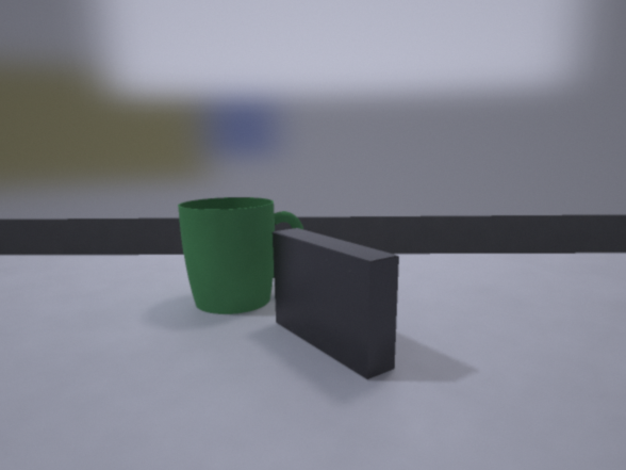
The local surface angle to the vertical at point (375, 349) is 0 deg.
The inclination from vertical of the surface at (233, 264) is 3 deg.
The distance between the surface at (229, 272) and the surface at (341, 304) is 5 inches.
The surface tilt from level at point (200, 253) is 88 deg.
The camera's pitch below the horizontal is 12 deg.
